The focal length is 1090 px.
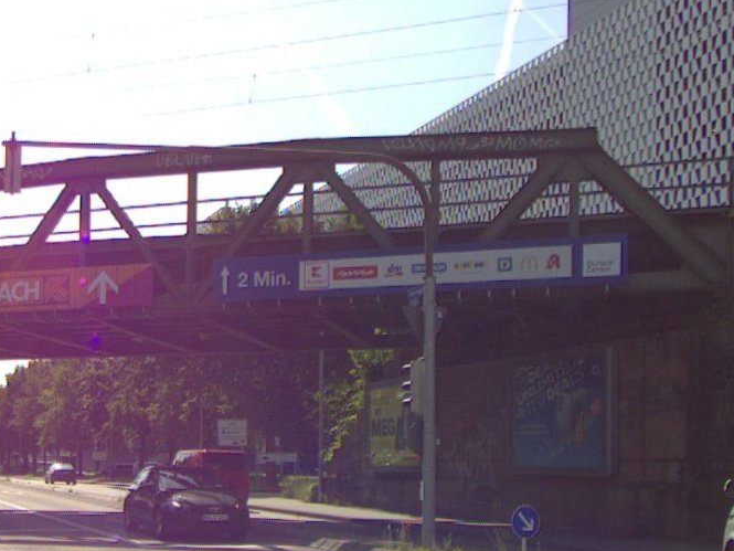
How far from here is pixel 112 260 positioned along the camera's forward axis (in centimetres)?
2664

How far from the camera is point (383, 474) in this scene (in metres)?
35.7

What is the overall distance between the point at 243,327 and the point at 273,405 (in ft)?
99.7

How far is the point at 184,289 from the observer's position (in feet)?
87.5

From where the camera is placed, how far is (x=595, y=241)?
81.7 feet

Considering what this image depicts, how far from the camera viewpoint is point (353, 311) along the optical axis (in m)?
30.5

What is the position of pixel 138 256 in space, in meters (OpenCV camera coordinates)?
(-5.54, -0.52, 26.54)

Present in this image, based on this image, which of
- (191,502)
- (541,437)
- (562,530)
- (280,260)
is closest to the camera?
(191,502)

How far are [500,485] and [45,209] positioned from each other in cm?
1381

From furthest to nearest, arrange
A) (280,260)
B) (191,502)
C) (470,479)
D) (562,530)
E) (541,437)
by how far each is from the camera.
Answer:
(470,479) > (541,437) > (280,260) > (562,530) > (191,502)

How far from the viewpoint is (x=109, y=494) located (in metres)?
34.7

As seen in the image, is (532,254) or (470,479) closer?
(532,254)

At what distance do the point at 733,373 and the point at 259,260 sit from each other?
1006 cm

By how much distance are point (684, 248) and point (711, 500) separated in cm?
505

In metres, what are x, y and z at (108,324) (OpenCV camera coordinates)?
(-7.93, 1.32, 33.27)

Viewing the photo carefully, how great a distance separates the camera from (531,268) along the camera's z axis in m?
25.1

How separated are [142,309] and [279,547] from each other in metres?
10.3

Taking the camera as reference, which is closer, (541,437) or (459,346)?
(541,437)

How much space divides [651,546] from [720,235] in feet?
23.5

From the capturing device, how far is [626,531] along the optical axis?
79.8 feet

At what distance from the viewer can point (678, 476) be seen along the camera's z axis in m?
24.3

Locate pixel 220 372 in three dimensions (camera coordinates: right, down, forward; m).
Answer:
(-7.75, 4.85, 57.99)

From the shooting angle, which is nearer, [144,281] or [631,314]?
[144,281]
